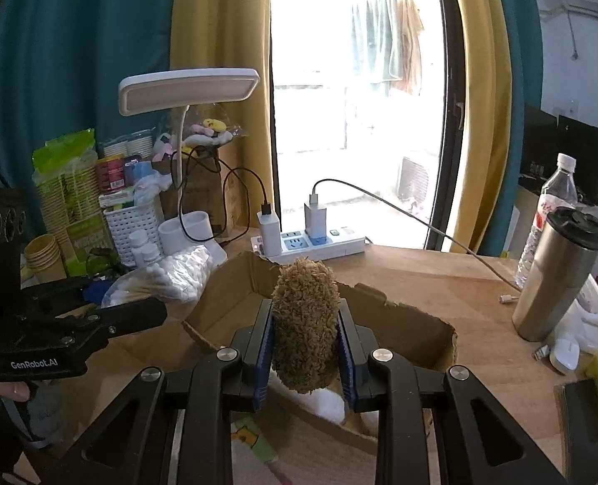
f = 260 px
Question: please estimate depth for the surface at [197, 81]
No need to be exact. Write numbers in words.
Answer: twenty-one centimetres

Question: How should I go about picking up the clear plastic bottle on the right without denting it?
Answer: Grip it gently around the middle.

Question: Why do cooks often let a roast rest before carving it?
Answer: Resting lets the juices settle back through the meat, so less runs out when it is cut.

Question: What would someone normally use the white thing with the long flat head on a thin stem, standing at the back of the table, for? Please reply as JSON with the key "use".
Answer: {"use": "lighting up a desk or work area"}

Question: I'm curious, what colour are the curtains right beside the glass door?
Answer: Mustard yellow.

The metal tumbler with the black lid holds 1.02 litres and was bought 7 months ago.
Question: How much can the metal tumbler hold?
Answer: The metal tumbler holds 1.02 litres.

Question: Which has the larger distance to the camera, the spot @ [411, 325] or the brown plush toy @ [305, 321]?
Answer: the spot @ [411, 325]

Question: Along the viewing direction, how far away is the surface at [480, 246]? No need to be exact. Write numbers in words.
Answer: eighty-eight centimetres

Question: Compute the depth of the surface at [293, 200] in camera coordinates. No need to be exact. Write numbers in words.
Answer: two hundred fourteen centimetres

